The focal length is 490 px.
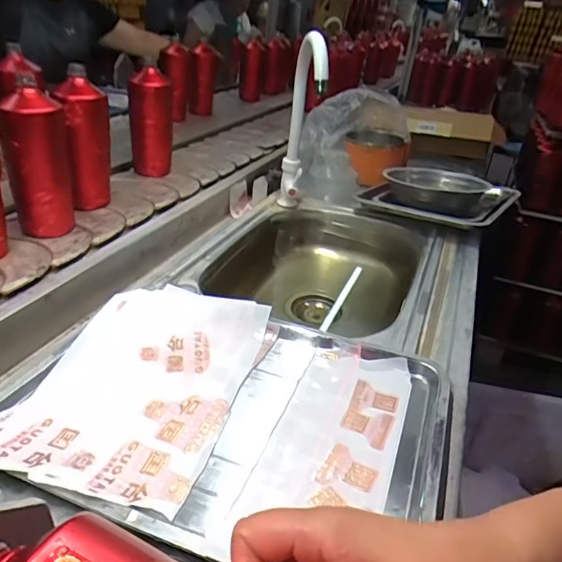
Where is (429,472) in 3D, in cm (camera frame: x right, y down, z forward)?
(11.9, 15.4, 38.9)

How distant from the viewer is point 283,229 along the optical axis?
3.226ft

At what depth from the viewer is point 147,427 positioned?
0.438 meters

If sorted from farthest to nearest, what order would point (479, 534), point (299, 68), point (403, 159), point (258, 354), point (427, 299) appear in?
1. point (403, 159)
2. point (299, 68)
3. point (427, 299)
4. point (258, 354)
5. point (479, 534)

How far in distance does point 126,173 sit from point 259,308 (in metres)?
0.512

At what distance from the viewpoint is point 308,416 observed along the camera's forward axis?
1.516 feet

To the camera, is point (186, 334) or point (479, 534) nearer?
point (479, 534)

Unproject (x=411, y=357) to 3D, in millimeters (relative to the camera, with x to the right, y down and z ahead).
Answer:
(143, 83, 530)

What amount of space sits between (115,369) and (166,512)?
182 millimetres

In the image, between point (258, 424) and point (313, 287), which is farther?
point (313, 287)

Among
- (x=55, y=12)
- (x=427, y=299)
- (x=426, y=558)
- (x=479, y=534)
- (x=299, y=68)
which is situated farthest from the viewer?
(x=55, y=12)

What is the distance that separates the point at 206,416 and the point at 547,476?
1.131 m

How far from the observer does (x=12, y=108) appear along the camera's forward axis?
2.010 feet

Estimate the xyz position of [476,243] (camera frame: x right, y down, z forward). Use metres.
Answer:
(0.345, -0.066, 0.857)

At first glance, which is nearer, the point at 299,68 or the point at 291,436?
the point at 291,436

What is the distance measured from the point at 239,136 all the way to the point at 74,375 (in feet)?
2.857

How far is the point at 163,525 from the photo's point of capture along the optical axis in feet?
1.114

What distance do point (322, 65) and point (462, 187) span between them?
460 mm

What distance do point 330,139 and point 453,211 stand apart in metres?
0.332

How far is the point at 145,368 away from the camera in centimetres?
50.5

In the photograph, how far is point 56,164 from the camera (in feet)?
2.209

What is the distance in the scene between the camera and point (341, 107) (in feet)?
3.601

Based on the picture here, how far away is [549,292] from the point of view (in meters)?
1.539
